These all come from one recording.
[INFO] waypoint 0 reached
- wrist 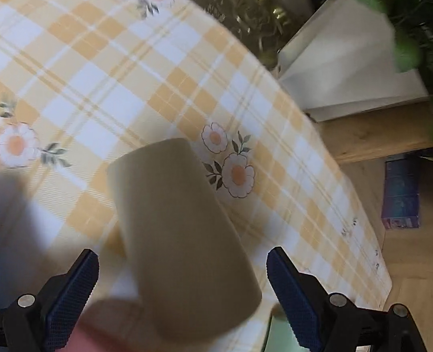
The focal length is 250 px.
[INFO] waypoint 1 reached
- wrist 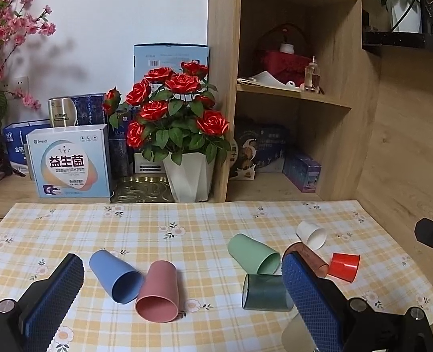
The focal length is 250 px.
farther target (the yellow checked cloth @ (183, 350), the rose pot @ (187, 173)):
rose pot
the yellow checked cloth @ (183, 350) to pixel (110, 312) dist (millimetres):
145
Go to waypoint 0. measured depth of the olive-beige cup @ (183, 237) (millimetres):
114
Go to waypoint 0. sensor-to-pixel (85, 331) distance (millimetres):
98
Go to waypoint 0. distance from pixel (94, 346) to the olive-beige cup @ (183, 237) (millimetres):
76
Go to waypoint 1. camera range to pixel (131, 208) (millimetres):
672
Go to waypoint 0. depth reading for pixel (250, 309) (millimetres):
116
